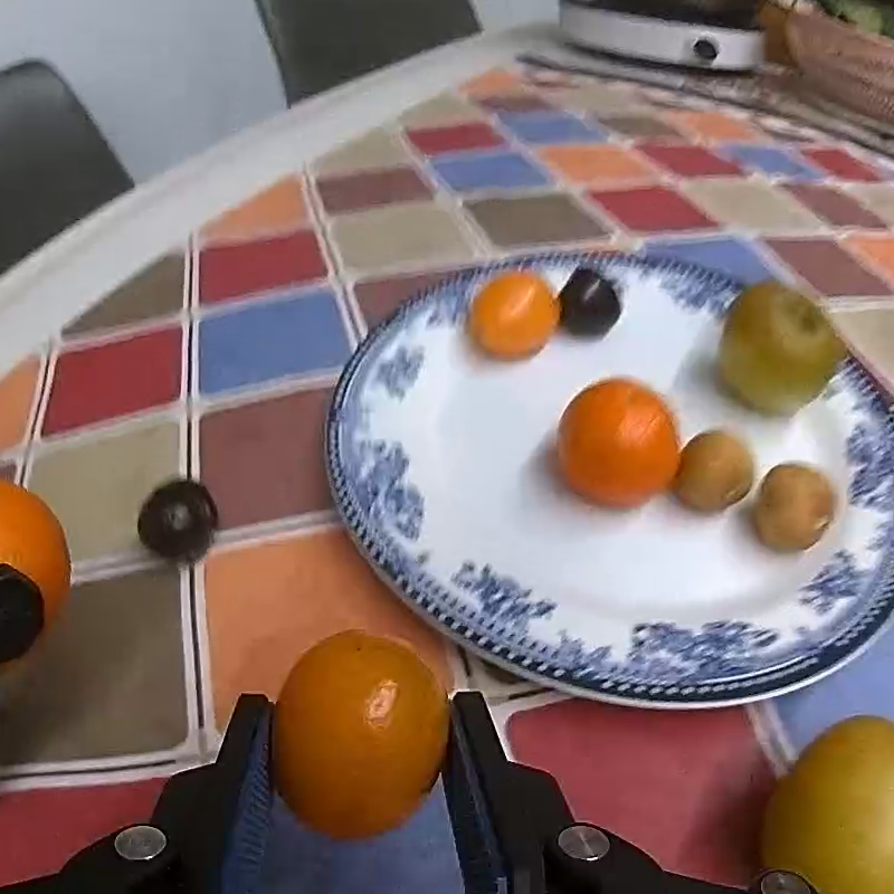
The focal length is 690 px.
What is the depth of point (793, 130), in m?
0.442
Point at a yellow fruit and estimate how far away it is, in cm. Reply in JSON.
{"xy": [861, 820], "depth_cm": 10.4}
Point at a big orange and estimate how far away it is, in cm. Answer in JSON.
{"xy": [358, 744], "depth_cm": 10.3}
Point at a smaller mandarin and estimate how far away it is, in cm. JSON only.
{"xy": [513, 315], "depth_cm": 25.0}
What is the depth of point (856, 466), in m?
0.199
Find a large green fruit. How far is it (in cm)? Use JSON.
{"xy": [780, 345], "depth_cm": 20.1}
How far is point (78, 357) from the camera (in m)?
0.315
